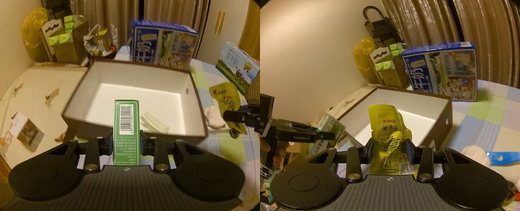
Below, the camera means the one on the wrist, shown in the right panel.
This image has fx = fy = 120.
What's the camera's distance to the plain cream wall @ x=300, y=57 in centimeters? No need to be exact.
117 centimeters
Which is nearer to us in this shot, the checked tablecloth @ x=487, y=116 or the spot at x=391, y=52?
the checked tablecloth @ x=487, y=116
distance camera the spot at x=472, y=98
I need it in centimeters. No need to be exact.
41 centimeters
